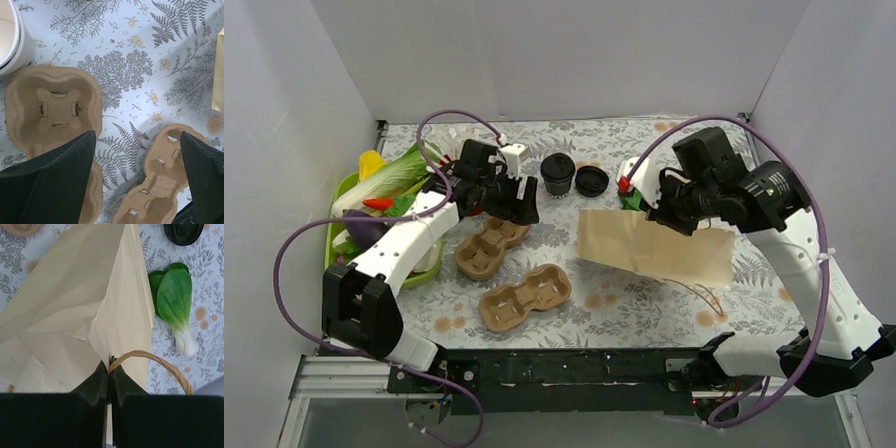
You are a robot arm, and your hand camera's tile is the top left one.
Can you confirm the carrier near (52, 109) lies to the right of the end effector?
nope
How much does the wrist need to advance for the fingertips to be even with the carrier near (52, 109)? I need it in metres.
0.080
